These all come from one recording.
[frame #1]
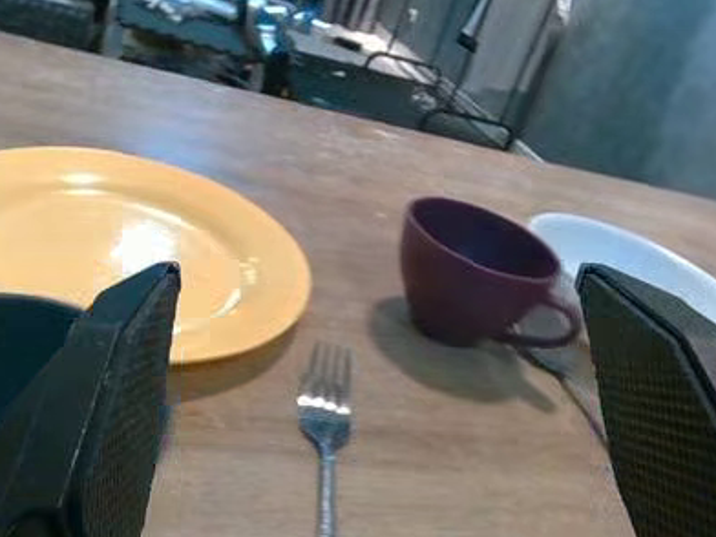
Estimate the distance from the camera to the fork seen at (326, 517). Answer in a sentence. The distance between the lens and the fork seen at (326, 517) is 289 millimetres.
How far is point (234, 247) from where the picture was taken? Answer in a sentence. From where the picture was taken, point (234, 247) is about 424 millimetres away.
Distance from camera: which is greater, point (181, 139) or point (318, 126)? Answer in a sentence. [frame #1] Of the two, point (181, 139) and point (318, 126), the farther is point (318, 126).
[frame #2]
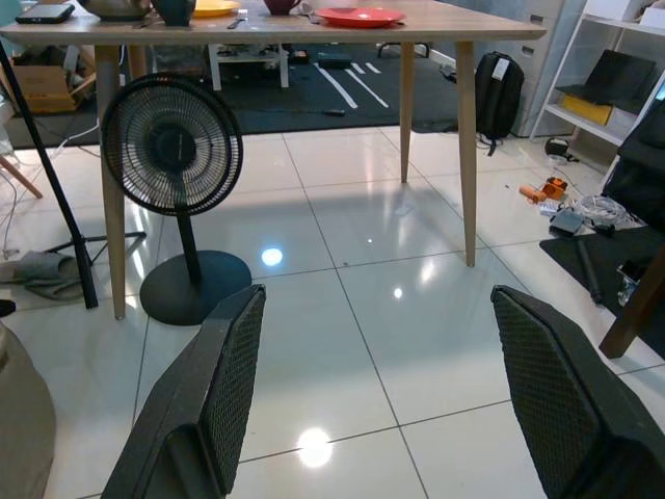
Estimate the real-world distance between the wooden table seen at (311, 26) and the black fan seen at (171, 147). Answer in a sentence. Measured point to point, the wooden table seen at (311, 26) and the black fan seen at (171, 147) are 398 millimetres apart.
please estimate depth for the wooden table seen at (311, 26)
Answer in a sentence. The z-distance from the camera to the wooden table seen at (311, 26) is 894 millimetres.
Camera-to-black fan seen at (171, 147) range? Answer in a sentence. The image puts the black fan seen at (171, 147) at a depth of 927 millimetres.
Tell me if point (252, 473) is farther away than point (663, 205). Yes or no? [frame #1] no
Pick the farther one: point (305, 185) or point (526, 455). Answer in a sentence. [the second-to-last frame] Of point (305, 185) and point (526, 455), the camera is farther from point (305, 185).
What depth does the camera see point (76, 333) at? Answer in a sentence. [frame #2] The estimated depth of point (76, 333) from the camera is 1050 millimetres.
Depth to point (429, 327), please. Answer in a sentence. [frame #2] Relative to the camera, point (429, 327) sits at a depth of 1103 millimetres.
